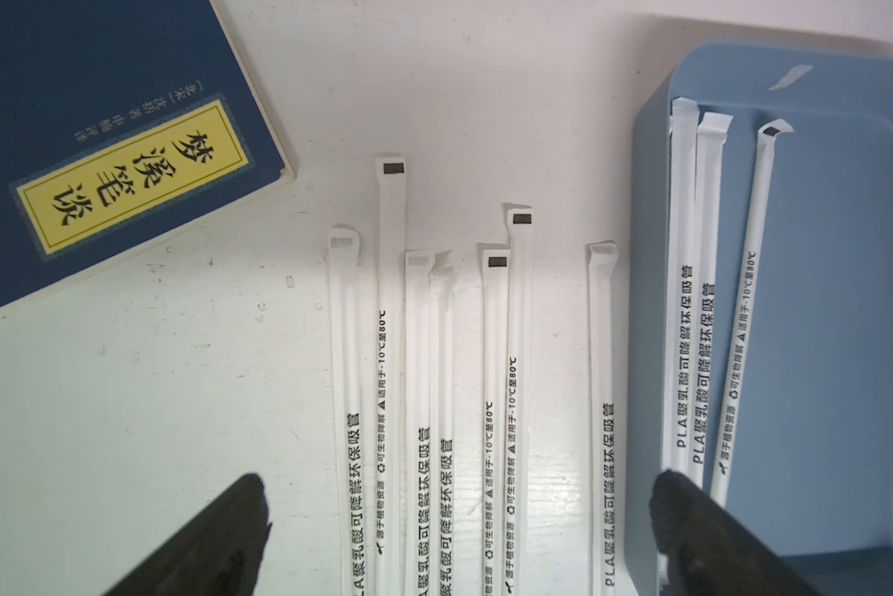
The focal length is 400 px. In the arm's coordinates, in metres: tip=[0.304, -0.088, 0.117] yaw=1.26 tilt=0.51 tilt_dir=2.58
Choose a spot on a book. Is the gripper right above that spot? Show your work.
Book: pixel (63, 73)
Spot straight below the gripper: (442, 379)
Error right in the picture ≈ -0.166 m
Error up in the picture ≈ 0.132 m
Picture right, in the arm's axes = (cos(yaw), sin(yaw)) = (cos(1.26), sin(1.26)) = (0.306, 0.952)
Picture up, in the arm's axes = (-sin(yaw), cos(yaw)) = (-0.952, 0.306)
Move = error right × picture right + error up × picture up = -0.166 × (0.306, 0.952) + 0.132 × (-0.952, 0.306) = (-0.176, -0.118) m
New position = tip + move = (0.304, -0.088) + (-0.176, -0.118) = (0.128, -0.206) m
Distance to move = √((-0.176)² + (-0.118)²) = 0.212 m
Lined up (within 0.02 m)? 0.212 ≥ 0.02, so no
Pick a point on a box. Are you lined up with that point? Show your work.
Box: pixel (831, 348)
Spot straight below the gripper: (442, 379)
Error right in the picture ≈ 0.222 m
Error up in the picture ≈ 0.009 m
Picture right, in the arm's axes = (cos(yaw), sin(yaw)) = (cos(1.26), sin(1.26)) = (0.306, 0.952)
Picture up, in the arm's axes = (-sin(yaw), cos(yaw)) = (-0.952, 0.306)
Move = error right × picture right + error up × picture up = 0.222 × (0.306, 0.952) + 0.009 × (-0.952, 0.306) = (0.059, 0.214) m
New position = tip + move = (0.304, -0.088) + (0.059, 0.214) = (0.363, 0.126) m
Distance to move = √(0.059² + 0.214²) = 0.222 m
Lined up (within 0.02 m)? 0.222 ≥ 0.02, so no
